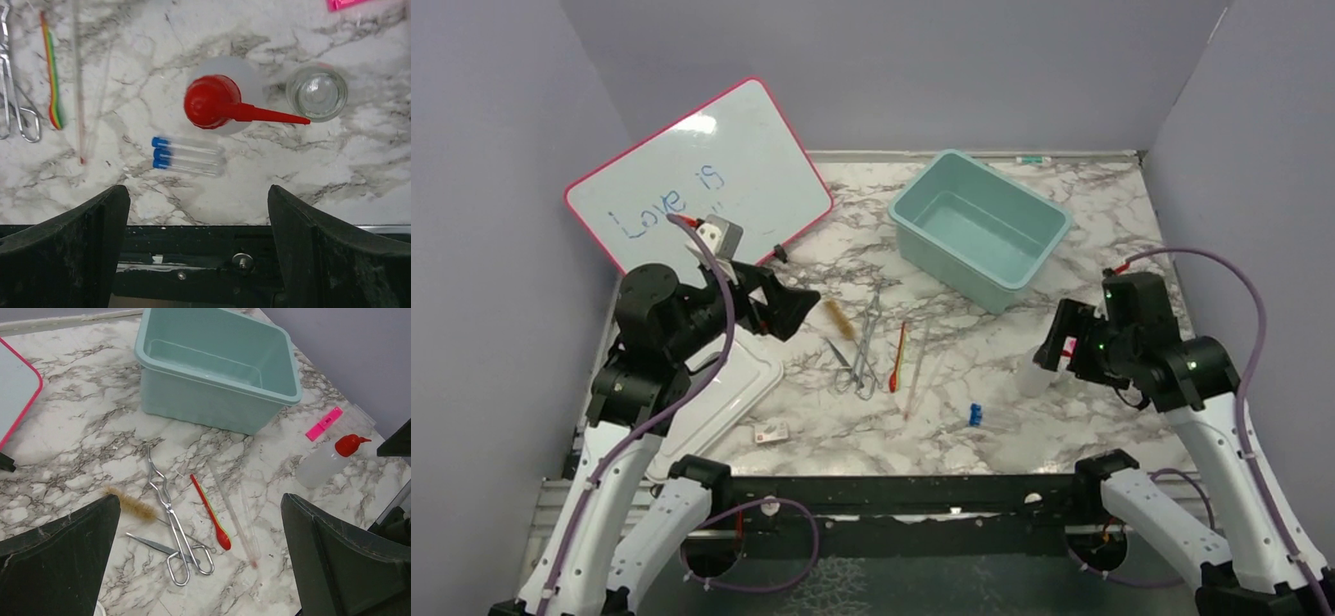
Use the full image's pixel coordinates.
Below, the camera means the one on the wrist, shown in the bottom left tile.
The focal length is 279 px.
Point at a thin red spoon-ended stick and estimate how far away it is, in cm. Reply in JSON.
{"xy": [211, 515], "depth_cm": 47.8}
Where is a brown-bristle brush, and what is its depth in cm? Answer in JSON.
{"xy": [134, 506], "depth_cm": 42.6}
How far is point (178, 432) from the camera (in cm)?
54.3
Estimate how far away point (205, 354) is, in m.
0.620
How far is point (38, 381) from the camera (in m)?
0.451
